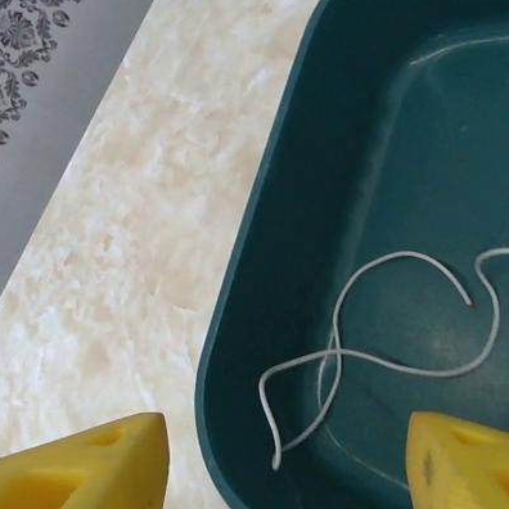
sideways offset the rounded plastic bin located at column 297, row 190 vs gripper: right by 0.6 cm
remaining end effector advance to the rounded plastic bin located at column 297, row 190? roughly 15.0 cm
